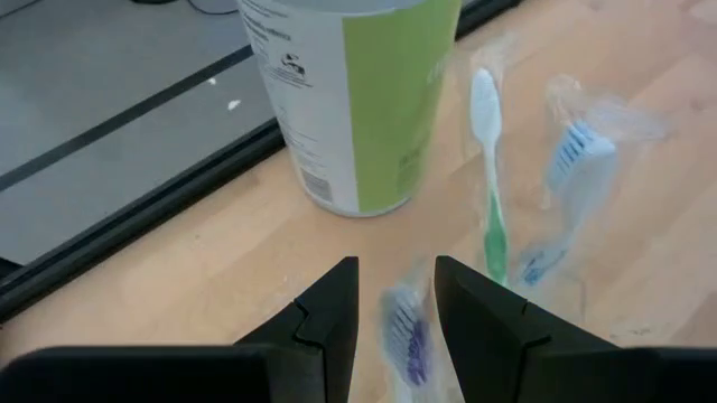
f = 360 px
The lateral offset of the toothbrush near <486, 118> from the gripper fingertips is 0.045 m to the right.
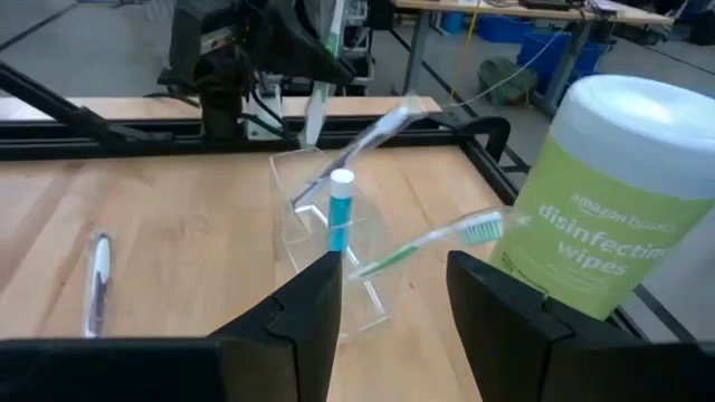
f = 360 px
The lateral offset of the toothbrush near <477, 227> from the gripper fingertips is 0.061 m to the right.
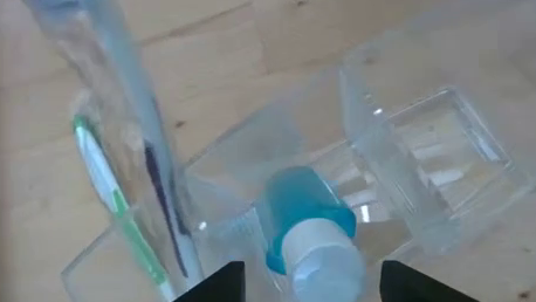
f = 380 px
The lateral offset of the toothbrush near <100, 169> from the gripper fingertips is 0.123 m to the left.
